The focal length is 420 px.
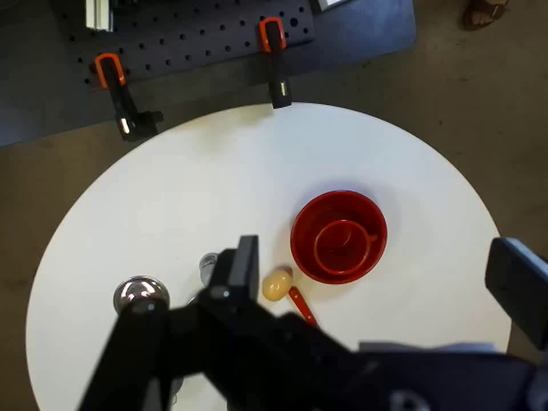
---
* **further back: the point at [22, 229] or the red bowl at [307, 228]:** the point at [22, 229]
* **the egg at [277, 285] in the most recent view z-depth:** 0.7 meters
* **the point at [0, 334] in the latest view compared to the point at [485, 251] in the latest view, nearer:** the point at [485, 251] in the latest view
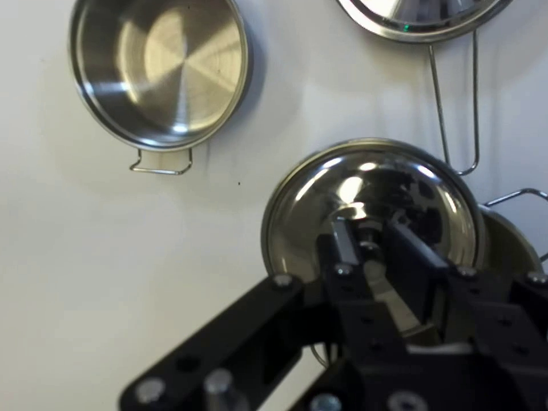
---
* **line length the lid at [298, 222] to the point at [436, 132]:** 0.1 meters
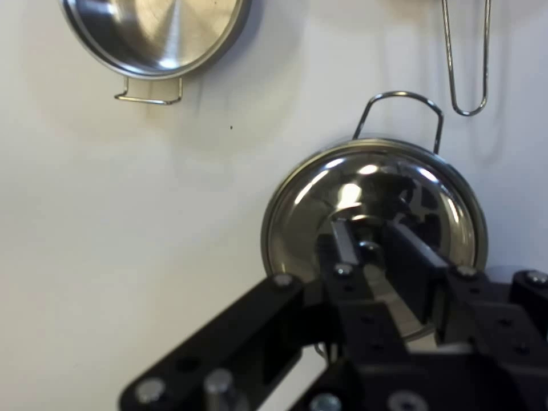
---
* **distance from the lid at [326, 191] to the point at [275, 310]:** 0.1 meters
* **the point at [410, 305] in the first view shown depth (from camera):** 0.8 meters
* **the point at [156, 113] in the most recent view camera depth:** 0.3 meters
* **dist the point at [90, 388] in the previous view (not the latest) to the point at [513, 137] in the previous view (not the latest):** 0.4 meters
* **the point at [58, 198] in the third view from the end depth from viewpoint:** 1.4 meters
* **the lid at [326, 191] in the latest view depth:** 0.2 meters
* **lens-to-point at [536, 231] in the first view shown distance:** 1.6 meters
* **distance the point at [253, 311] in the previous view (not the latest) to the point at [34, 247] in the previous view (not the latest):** 0.3 meters
